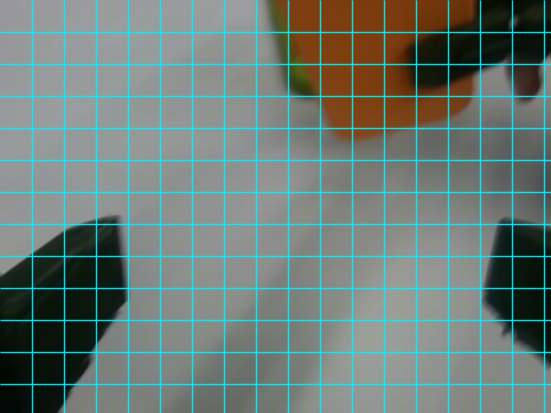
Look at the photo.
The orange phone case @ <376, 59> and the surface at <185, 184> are 123mm apart.
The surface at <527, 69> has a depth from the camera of 208mm.
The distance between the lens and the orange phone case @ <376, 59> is 170mm.
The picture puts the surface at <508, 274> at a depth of 83mm.
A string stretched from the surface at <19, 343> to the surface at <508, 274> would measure 94mm.
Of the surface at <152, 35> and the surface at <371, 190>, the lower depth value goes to the surface at <371, 190>.
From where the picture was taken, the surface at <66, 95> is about 240mm away.
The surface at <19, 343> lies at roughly 55mm from the camera.
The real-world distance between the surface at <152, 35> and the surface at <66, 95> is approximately 83mm.
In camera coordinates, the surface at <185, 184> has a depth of 218mm.
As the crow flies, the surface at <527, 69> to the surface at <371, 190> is 108mm.
